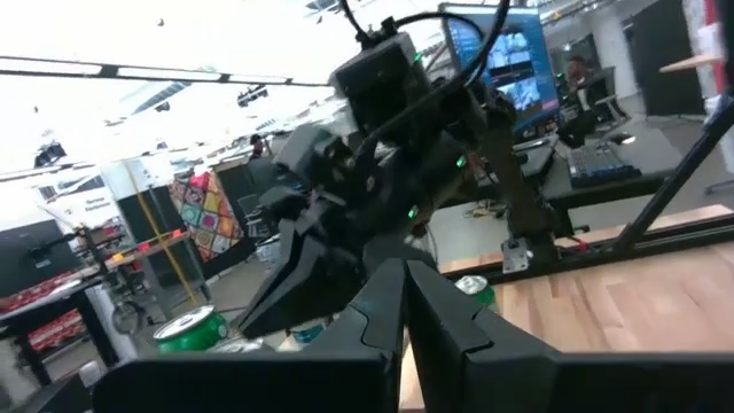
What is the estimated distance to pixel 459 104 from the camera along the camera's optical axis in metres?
0.296

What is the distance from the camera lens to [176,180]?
490.3 cm

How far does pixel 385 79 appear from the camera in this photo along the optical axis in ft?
0.800

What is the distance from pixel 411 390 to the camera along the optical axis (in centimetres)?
55.4

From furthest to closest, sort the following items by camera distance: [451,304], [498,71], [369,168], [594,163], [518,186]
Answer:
1. [498,71]
2. [594,163]
3. [518,186]
4. [369,168]
5. [451,304]

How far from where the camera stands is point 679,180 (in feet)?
2.064

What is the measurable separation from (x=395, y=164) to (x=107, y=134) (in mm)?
5404

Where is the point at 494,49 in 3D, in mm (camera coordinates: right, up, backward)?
(398, 510, -1179)

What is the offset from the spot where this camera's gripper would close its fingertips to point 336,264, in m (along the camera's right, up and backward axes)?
(-0.031, -0.015, -0.120)

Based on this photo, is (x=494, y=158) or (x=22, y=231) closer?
(x=494, y=158)

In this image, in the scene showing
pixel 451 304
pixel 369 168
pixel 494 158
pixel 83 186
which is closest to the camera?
pixel 451 304

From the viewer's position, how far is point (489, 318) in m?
0.069

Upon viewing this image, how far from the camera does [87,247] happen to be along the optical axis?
283.9 cm

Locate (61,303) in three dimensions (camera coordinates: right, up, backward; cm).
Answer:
(-221.9, -67.3, -263.8)

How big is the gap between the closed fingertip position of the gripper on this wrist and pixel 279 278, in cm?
16.0

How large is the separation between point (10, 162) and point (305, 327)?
17.666 feet

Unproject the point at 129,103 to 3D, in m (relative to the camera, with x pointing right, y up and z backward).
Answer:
(-2.994, 1.315, -4.566)

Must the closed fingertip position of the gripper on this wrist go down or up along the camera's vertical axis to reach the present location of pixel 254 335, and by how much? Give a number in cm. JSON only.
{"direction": "down", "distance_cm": 6.1}

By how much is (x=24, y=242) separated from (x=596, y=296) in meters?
3.265

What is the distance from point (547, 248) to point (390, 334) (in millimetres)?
776

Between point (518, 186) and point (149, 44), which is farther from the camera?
point (149, 44)

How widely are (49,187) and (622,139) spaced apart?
17.941ft

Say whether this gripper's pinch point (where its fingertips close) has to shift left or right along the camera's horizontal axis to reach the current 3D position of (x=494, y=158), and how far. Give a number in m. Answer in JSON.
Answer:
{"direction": "right", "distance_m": 0.189}

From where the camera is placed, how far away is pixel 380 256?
200mm

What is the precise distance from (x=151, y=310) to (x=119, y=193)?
69.76 inches

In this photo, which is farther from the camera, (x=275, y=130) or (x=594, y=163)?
(x=275, y=130)

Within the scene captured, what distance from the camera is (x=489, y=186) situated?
111.2 centimetres
